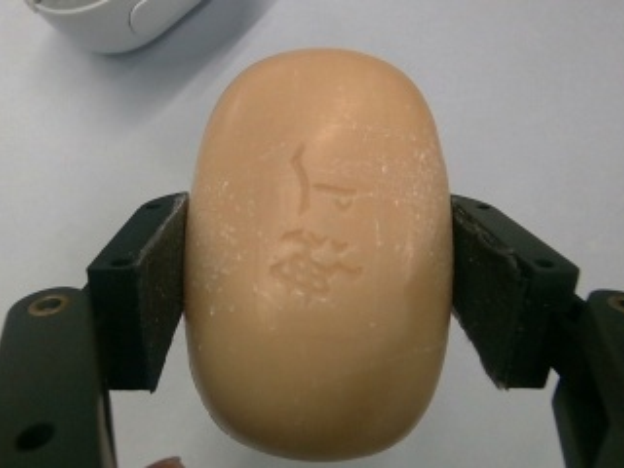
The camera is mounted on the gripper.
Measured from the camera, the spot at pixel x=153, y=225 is 9 centimetres away.
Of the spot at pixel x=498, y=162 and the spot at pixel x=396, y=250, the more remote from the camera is the spot at pixel x=498, y=162.
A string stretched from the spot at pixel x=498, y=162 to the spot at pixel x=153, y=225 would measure 19 centimetres.
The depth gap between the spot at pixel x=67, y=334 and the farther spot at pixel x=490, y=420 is 12 centimetres.
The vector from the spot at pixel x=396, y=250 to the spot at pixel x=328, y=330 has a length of 2 centimetres.
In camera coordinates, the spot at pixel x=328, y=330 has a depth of 8 centimetres.
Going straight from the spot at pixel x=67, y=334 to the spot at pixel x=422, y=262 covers 7 centimetres.
